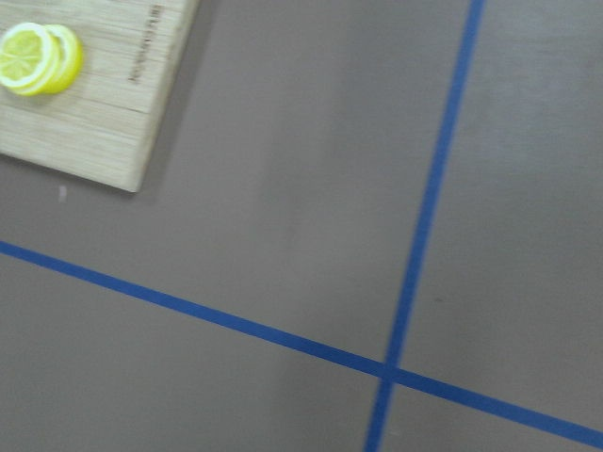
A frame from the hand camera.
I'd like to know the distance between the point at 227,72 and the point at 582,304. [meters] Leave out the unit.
0.309
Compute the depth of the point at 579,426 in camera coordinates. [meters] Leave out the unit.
0.269
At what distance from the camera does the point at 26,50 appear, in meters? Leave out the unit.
0.369
